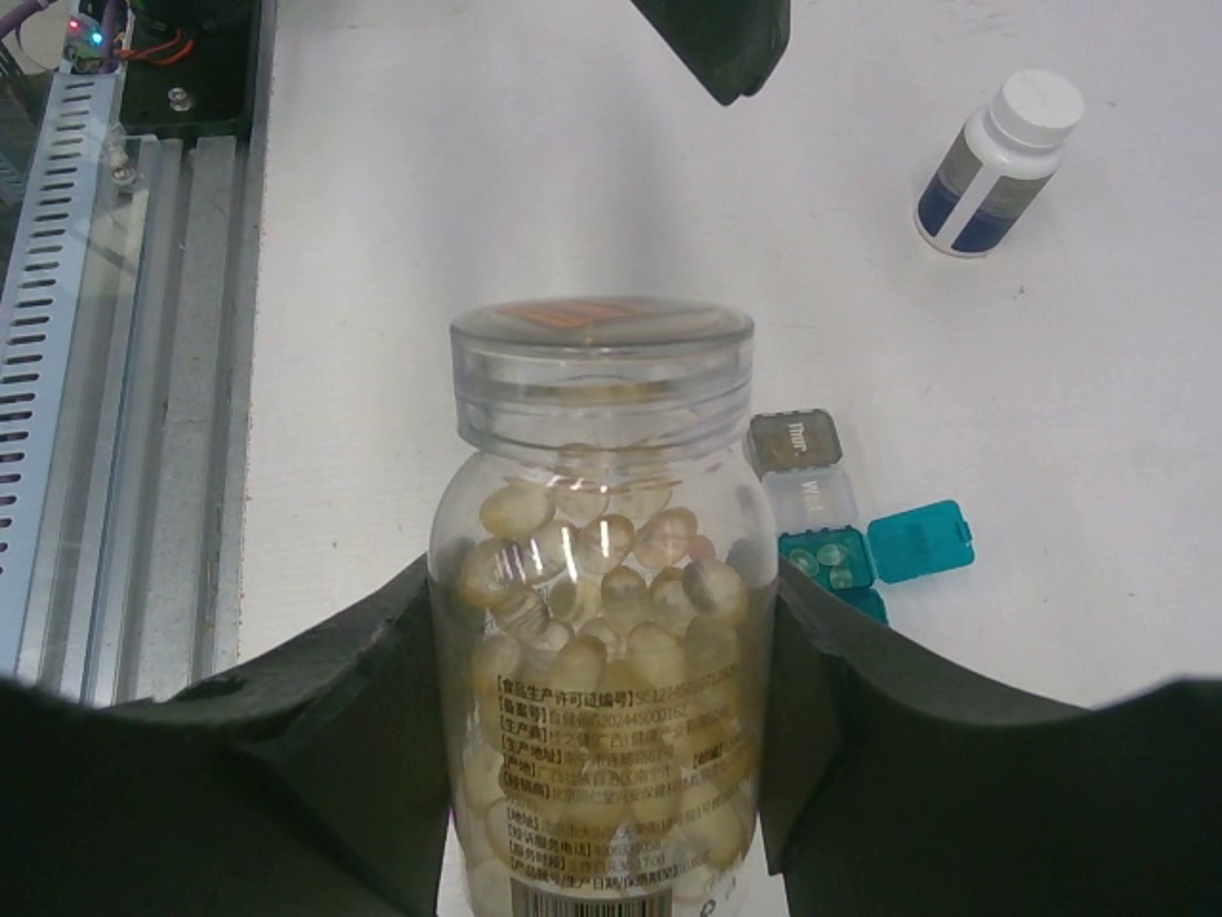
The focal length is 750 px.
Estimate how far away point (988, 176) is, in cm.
36.6
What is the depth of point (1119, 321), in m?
0.404
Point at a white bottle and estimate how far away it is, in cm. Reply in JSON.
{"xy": [1007, 151], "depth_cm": 35.4}
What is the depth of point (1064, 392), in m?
0.384
